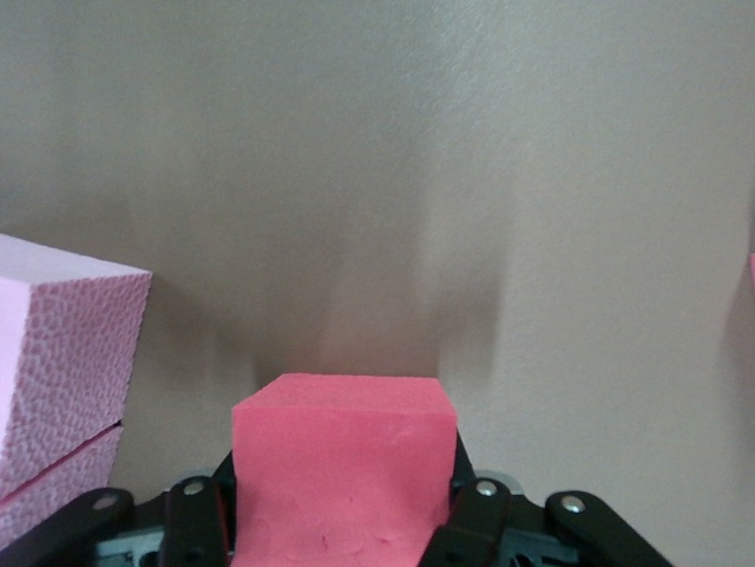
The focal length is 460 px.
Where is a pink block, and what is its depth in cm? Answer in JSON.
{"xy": [345, 457], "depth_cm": 11.6}
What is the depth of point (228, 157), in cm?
16.8
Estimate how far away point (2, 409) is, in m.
0.116
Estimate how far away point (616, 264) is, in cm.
17.5
